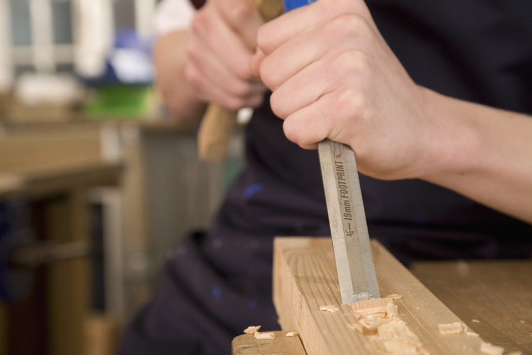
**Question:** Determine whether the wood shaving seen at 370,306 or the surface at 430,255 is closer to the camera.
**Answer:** the wood shaving seen at 370,306

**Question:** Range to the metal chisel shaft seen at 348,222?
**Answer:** 384 mm

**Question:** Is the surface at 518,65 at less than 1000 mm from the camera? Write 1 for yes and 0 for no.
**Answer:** 1

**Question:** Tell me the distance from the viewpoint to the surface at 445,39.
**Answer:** 552 mm

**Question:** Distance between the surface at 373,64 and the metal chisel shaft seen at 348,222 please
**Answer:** 93 mm

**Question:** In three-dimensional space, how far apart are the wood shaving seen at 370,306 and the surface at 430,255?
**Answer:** 209 mm

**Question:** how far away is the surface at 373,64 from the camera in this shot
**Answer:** 408 mm

